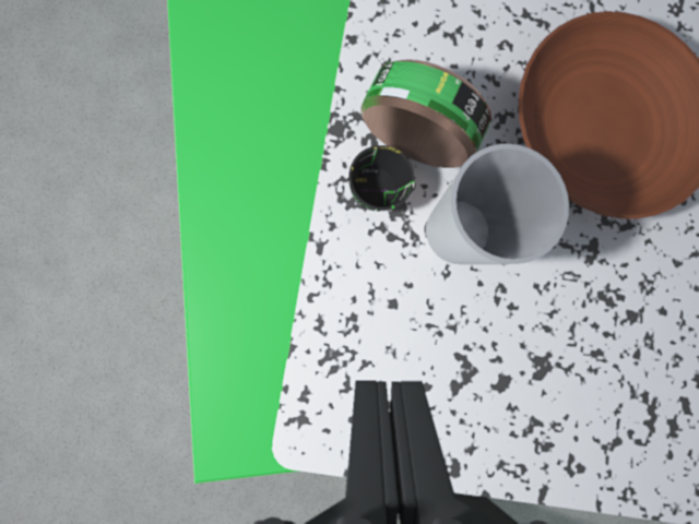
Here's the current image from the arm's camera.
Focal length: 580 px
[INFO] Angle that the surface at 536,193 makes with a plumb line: 6 degrees
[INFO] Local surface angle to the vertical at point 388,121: 0 degrees
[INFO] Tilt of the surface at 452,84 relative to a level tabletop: 6 degrees
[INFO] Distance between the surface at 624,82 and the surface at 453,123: 8 inches
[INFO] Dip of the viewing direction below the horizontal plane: 81 degrees
